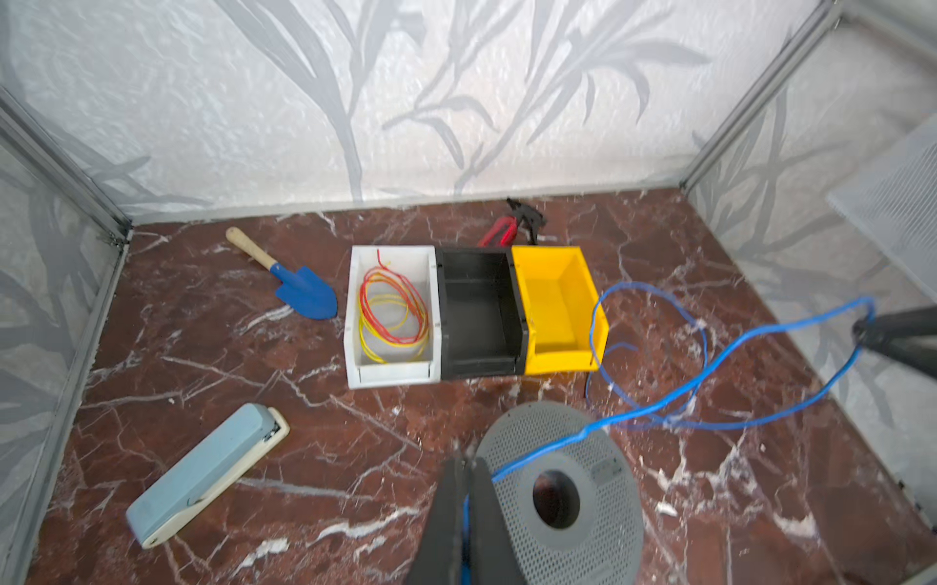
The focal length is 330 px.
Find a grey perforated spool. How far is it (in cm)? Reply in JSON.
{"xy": [590, 553], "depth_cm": 34.5}
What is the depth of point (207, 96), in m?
0.45
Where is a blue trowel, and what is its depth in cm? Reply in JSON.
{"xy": [304, 291], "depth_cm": 51.0}
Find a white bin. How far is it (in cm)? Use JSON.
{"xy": [411, 261], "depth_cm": 50.0}
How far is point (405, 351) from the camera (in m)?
0.48
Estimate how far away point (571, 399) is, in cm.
49.6
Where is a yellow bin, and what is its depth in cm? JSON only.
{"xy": [554, 279], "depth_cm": 59.4}
